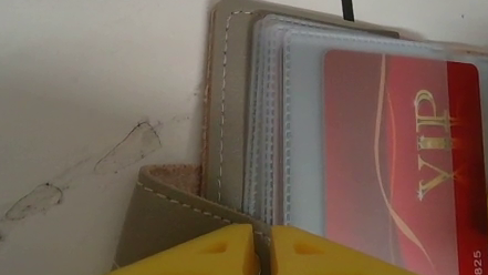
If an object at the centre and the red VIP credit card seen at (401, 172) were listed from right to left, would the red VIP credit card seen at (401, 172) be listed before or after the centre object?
before
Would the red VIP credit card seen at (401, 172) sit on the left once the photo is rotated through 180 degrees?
yes
